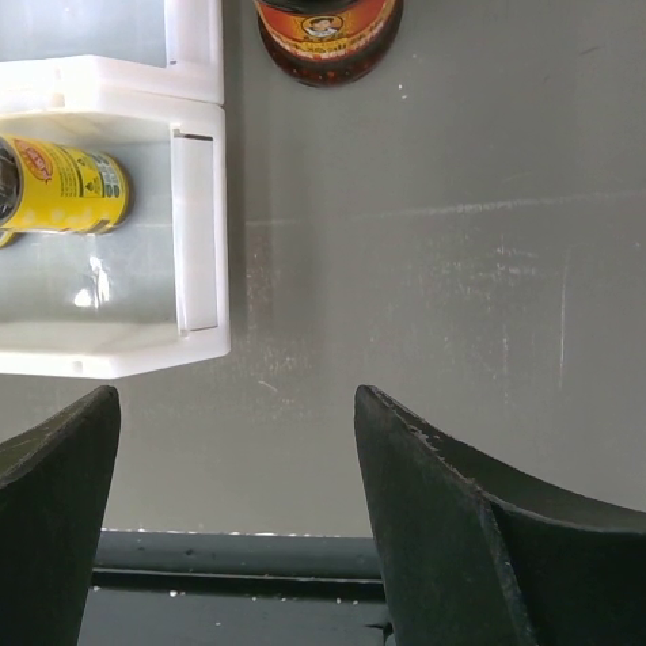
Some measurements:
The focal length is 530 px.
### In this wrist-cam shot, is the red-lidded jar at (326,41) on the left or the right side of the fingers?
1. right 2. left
1

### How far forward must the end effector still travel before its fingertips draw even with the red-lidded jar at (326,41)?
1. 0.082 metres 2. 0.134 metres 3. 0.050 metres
2

